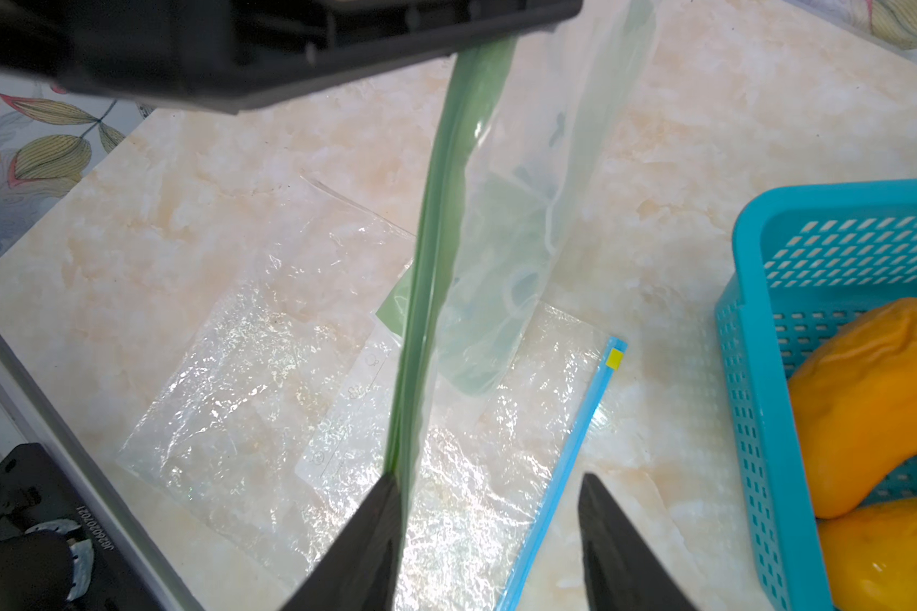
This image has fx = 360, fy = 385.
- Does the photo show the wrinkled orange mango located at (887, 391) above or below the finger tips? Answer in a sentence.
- In the photo, the wrinkled orange mango located at (887, 391) is above the finger tips.
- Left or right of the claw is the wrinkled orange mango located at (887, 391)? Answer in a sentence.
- For alignment with the wrinkled orange mango located at (887, 391), the direction of travel is right.
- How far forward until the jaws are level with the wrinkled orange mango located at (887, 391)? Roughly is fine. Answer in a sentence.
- The wrinkled orange mango located at (887, 391) lies ahead of the gripper tips, along the gripper axis, by 10 centimetres.
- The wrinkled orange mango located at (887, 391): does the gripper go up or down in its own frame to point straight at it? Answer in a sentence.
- For pointing at the wrinkled orange mango located at (887, 391), the required vertical shift in gripper coordinates is down.
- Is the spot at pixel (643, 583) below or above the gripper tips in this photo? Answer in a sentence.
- In the photo, the spot at pixel (643, 583) is below the gripper tips.
